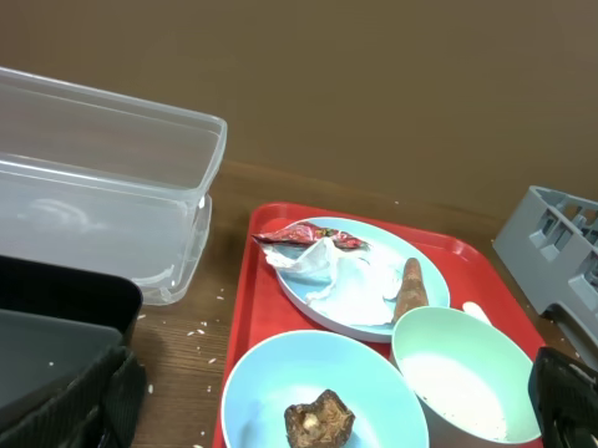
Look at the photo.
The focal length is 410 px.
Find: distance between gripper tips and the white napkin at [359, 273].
31.8 cm

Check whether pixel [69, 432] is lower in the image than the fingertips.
Yes

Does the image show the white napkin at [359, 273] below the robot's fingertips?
No

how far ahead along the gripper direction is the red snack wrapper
29.7 cm

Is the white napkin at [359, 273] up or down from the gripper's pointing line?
Down

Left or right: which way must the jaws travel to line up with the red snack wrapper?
Left

